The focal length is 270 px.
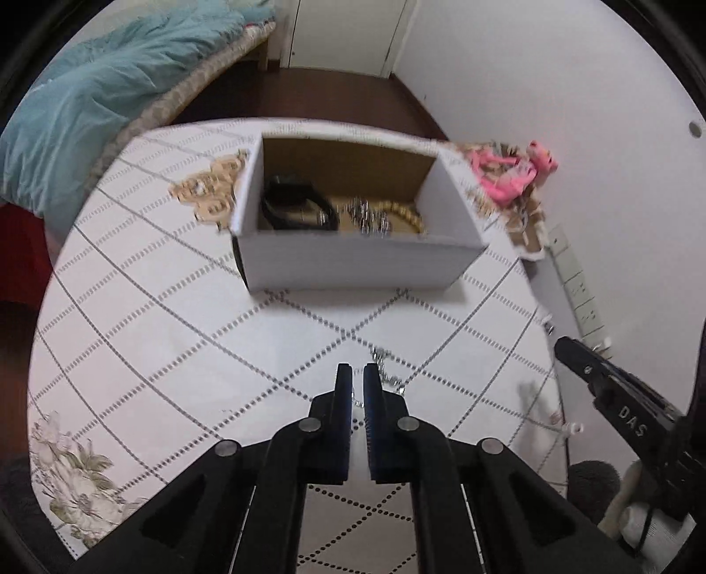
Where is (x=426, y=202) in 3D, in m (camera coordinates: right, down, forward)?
(0.075, -0.103, 0.265)

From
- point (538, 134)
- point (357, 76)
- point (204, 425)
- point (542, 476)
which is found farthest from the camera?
point (357, 76)

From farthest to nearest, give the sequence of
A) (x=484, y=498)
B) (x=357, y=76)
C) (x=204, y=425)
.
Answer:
(x=357, y=76) → (x=204, y=425) → (x=484, y=498)

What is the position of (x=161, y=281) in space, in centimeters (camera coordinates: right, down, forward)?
(-16.5, -1.5, 18.8)

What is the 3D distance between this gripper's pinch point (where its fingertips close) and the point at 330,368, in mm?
66

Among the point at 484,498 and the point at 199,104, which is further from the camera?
the point at 199,104

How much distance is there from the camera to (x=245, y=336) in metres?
0.19

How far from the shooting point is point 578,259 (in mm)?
594

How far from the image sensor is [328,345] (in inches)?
7.84

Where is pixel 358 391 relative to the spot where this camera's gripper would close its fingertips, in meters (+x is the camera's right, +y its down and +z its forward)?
(0.003, 0.031, 0.056)

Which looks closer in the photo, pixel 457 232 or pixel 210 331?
pixel 210 331

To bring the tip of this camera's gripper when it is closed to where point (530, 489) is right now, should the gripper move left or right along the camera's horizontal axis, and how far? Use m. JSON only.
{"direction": "right", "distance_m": 0.042}

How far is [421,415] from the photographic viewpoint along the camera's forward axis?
0.621ft

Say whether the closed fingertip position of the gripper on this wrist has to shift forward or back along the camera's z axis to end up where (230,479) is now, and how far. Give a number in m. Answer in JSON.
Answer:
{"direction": "back", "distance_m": 0.082}

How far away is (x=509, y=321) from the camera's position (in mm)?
250

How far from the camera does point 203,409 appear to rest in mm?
156

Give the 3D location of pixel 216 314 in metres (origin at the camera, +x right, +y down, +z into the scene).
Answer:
(-0.106, 0.011, 0.189)

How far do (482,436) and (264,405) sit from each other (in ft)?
0.58

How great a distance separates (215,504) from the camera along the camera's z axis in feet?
0.13

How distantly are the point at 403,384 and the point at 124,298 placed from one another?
248mm

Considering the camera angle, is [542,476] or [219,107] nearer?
[542,476]

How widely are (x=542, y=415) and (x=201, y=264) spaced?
1.164ft

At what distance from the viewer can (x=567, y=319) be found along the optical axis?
0.64m

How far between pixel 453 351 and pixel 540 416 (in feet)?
0.42

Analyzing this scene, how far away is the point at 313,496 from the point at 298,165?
0.27 m

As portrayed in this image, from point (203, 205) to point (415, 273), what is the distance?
0.22 meters

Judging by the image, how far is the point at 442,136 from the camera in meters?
1.24
